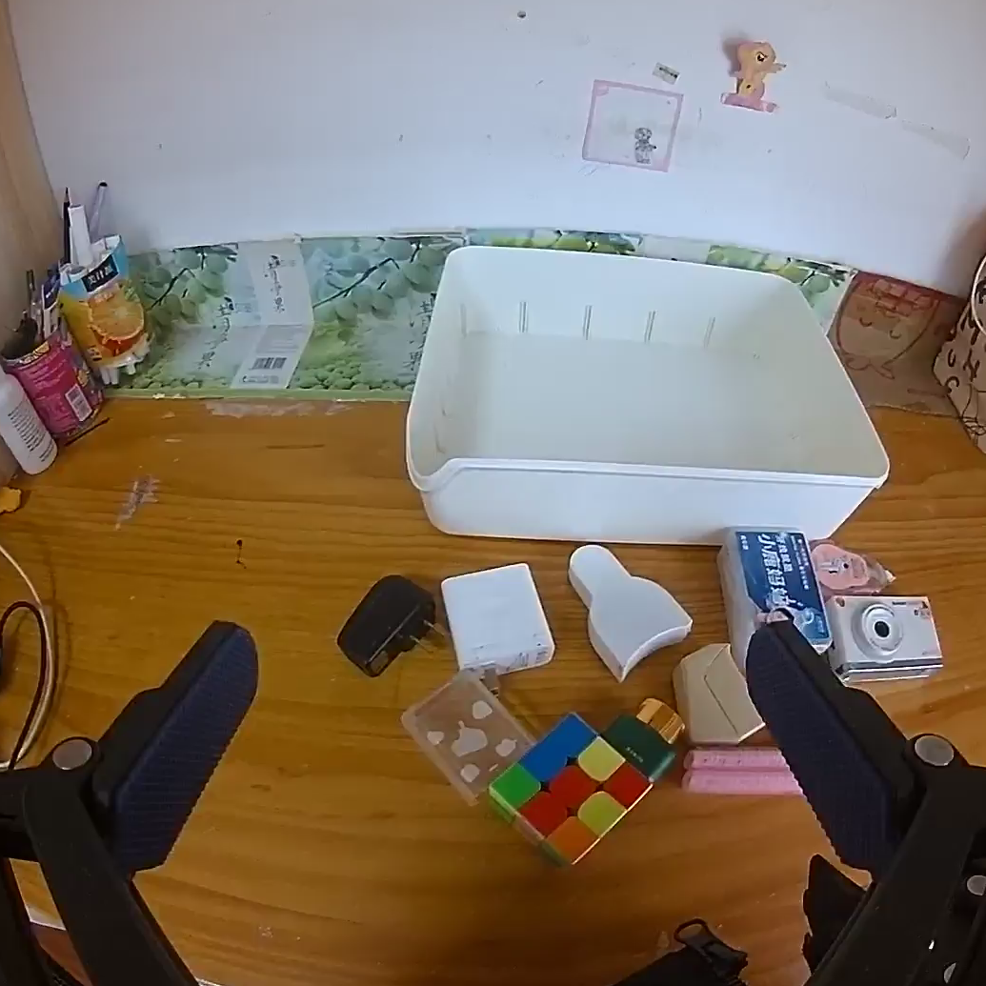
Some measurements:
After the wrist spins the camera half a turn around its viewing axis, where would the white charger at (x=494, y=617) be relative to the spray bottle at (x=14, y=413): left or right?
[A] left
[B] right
A
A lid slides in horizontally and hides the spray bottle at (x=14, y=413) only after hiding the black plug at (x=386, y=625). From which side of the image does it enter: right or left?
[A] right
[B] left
A
